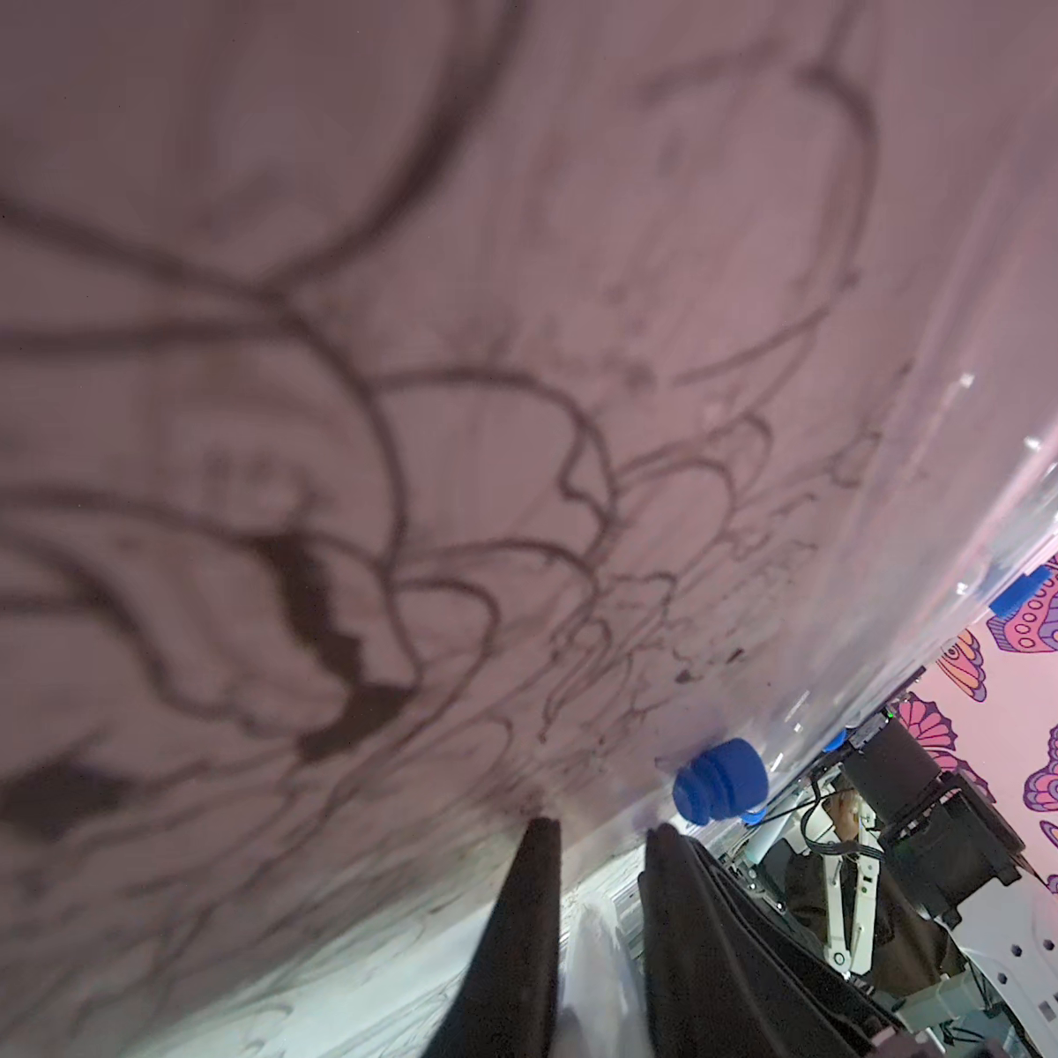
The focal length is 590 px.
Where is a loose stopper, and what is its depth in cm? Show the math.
Position in the image: (718, 783)
Edges: (672, 800), (765, 769)
Apparent span = sqrt((765 - 672)**2 + (800 - 769)**2) = 98 px
Actual span ~ 2.3 cm
Distance from the camera = focal length * actual span / apparent span = 590 * 2.3 / 98 = 13.8 cm
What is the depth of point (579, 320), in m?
0.032
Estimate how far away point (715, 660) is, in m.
0.091
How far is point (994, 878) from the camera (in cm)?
39.6
